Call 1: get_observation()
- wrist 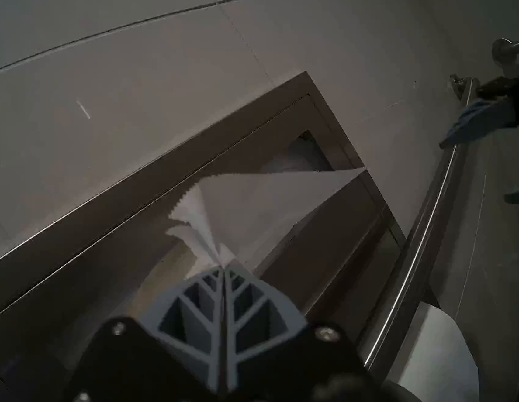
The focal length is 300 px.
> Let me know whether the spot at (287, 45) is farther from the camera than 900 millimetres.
no
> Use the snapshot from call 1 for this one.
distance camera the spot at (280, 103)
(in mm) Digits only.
328
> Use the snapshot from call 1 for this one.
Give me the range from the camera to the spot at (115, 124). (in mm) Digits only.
218
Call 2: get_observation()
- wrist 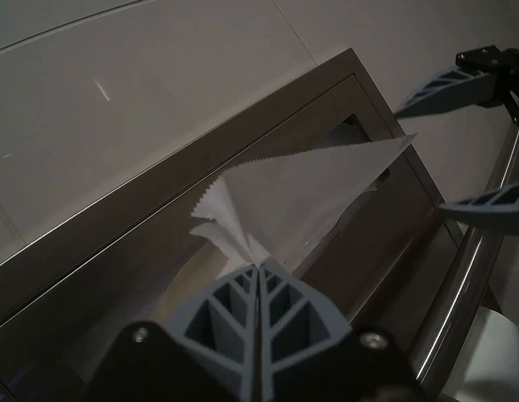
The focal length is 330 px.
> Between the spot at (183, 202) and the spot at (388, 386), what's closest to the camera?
spot at (388, 386)
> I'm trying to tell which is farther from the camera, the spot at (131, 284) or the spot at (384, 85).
spot at (384, 85)
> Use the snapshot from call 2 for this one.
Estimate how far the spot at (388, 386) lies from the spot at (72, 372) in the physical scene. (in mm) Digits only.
183
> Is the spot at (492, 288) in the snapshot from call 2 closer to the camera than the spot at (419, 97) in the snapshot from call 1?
yes
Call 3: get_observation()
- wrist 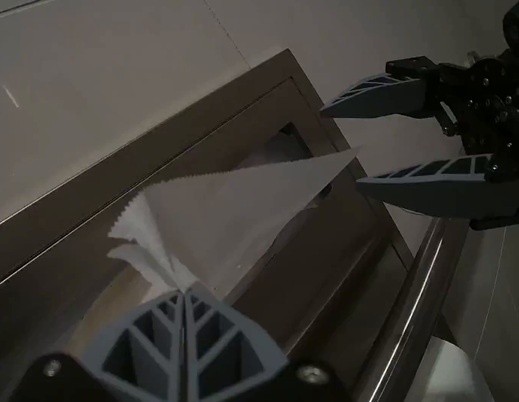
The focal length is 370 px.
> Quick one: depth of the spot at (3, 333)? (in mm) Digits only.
164
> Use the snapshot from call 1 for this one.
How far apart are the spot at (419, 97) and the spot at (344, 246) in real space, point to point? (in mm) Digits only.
438
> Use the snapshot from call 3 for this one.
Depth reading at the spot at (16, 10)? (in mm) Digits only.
207
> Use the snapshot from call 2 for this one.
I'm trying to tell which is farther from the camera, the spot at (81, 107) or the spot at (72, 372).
spot at (81, 107)
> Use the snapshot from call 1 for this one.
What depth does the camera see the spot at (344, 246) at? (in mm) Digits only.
346
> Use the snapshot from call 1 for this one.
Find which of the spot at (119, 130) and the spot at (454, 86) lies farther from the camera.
spot at (454, 86)
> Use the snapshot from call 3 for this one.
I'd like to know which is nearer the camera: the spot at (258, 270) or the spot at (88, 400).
spot at (88, 400)
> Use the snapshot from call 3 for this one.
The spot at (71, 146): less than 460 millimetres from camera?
yes
